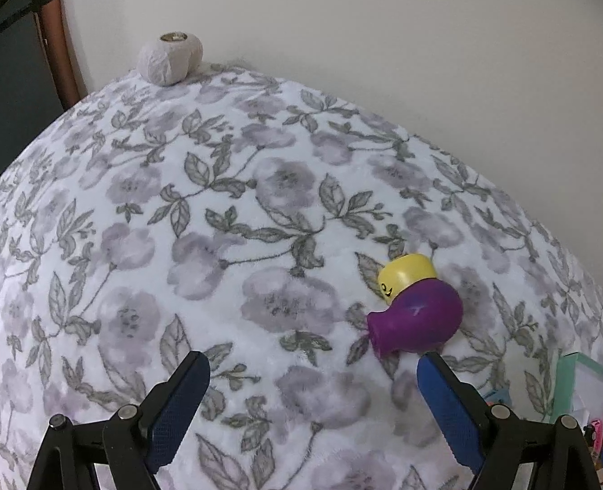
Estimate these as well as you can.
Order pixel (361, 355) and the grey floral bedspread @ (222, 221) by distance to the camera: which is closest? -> The nearer one is pixel (361, 355).
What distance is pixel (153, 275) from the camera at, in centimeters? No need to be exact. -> I'd estimate 21 centimeters.
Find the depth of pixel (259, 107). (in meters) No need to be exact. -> I'd estimate 0.34 meters.
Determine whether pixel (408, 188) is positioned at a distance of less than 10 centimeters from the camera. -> No
